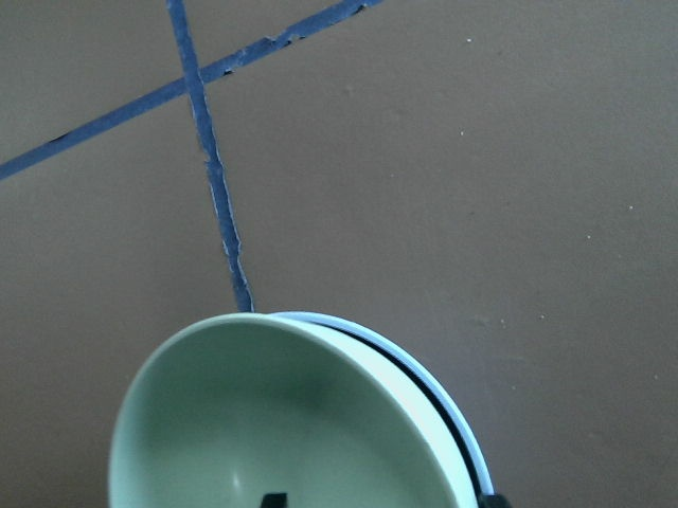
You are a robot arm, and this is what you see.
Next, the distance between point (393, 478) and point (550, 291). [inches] 3.9
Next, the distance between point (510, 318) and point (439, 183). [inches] 2.6
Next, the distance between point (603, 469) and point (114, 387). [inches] 9.4
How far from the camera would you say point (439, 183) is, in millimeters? 223
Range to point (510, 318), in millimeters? 209
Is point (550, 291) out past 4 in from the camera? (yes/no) yes
